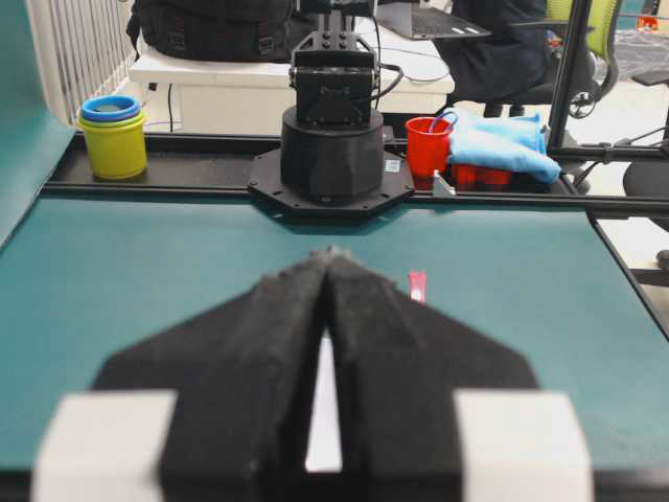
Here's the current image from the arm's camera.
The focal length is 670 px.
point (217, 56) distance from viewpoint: 137.5 cm
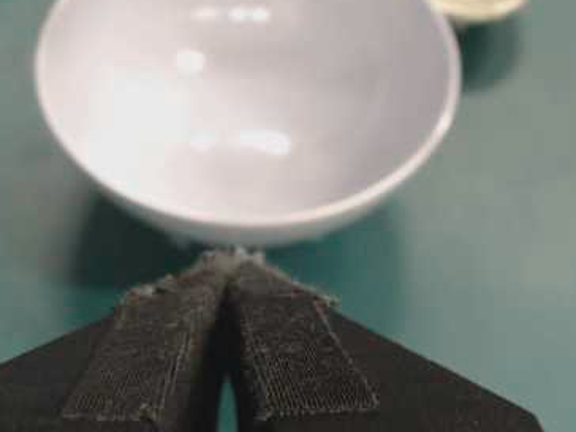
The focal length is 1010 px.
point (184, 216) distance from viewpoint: 28.0 cm
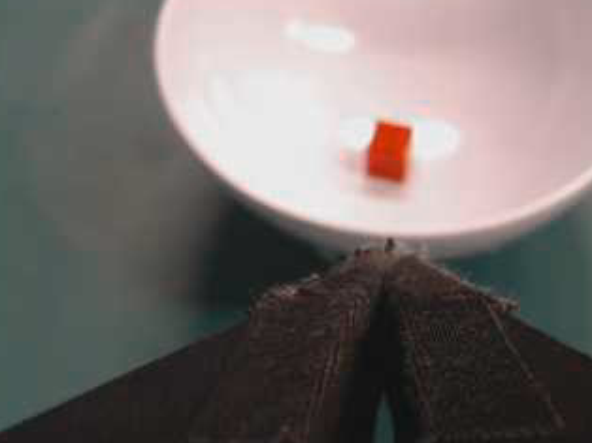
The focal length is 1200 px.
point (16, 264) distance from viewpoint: 34.5 cm
